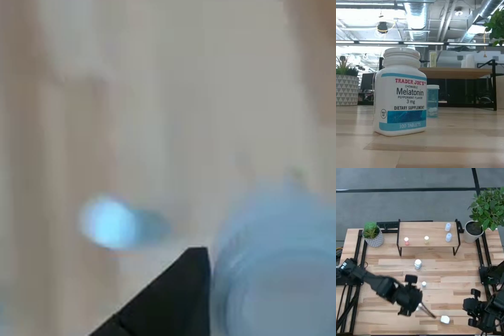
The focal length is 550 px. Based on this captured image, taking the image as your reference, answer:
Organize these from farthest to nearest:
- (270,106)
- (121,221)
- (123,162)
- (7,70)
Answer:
(7,70) → (123,162) → (270,106) → (121,221)

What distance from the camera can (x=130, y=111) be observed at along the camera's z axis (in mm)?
385

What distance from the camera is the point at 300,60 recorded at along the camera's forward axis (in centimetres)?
35.1

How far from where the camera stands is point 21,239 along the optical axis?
0.397 metres

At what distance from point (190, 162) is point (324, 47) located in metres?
0.115

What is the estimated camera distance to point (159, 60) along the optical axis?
1.260 ft

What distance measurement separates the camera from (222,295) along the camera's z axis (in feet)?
0.297

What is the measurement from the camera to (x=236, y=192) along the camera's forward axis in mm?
352

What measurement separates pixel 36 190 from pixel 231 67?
0.160 m

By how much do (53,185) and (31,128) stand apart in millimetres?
45

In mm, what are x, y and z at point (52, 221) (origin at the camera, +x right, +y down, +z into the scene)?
(-78, 37, 392)

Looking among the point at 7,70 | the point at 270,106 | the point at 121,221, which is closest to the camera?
the point at 121,221

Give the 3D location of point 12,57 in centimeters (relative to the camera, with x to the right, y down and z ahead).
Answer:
(-11.2, -8.1, 42.3)

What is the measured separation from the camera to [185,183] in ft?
1.195

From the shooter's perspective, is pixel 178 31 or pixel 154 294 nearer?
pixel 154 294

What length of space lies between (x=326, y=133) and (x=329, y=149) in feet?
0.033

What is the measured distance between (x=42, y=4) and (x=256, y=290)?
37.7 cm

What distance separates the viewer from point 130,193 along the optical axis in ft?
1.234

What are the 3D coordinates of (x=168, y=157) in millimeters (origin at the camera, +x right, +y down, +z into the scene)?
(1, -7, 371)

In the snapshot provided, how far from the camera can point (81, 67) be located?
40.3cm

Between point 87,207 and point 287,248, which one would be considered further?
point 87,207

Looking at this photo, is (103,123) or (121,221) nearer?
(121,221)
